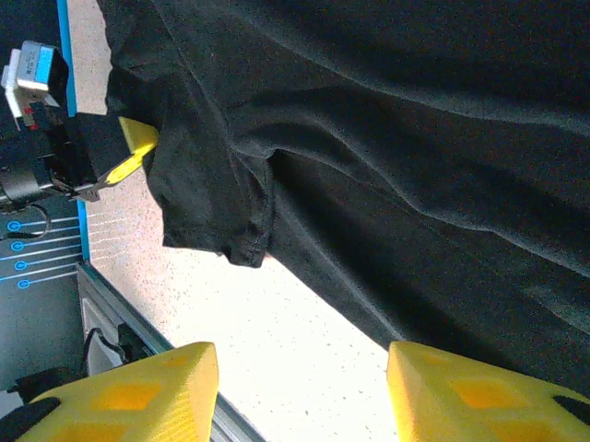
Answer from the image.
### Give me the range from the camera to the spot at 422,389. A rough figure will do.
The spot at 422,389 lies at roughly 0.07 m from the camera.

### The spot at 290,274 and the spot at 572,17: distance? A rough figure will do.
As the crow flies, the spot at 290,274 to the spot at 572,17 is 0.21 m.

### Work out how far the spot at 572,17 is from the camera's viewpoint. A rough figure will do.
The photo places the spot at 572,17 at a depth of 0.14 m.

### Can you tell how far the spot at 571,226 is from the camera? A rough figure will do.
The spot at 571,226 lies at roughly 0.15 m from the camera.

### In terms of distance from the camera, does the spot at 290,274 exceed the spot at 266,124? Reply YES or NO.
YES

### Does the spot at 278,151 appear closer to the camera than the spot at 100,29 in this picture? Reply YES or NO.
YES

